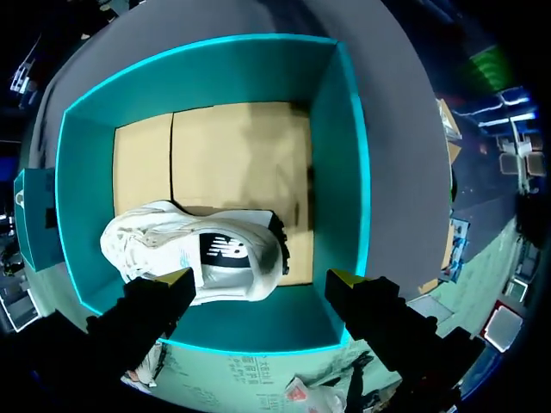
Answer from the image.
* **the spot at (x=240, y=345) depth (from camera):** 15.1 centimetres
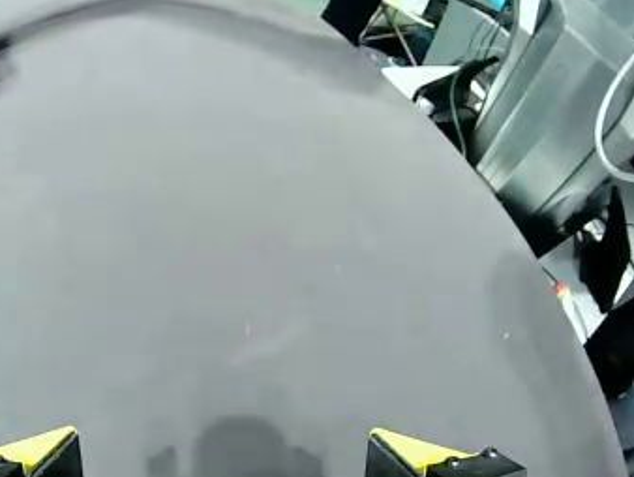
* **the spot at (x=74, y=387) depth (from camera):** 24.1 centimetres
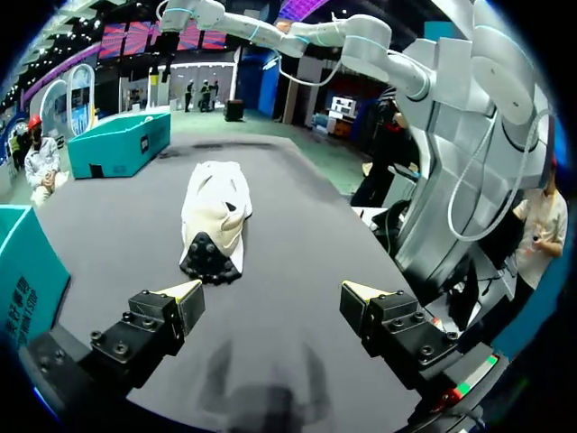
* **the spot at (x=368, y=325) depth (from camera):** 7.5 centimetres
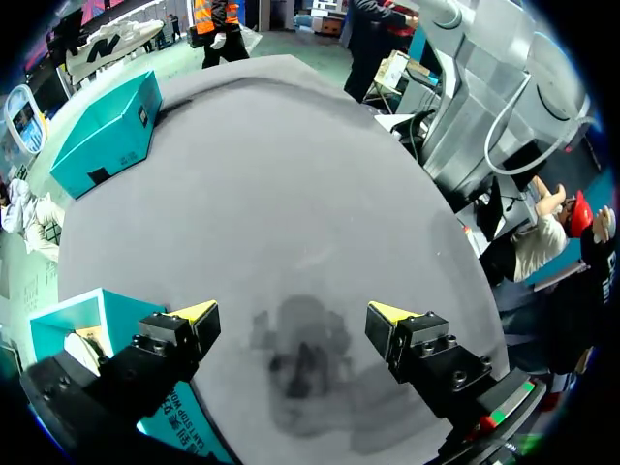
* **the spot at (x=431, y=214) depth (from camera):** 37.5 centimetres
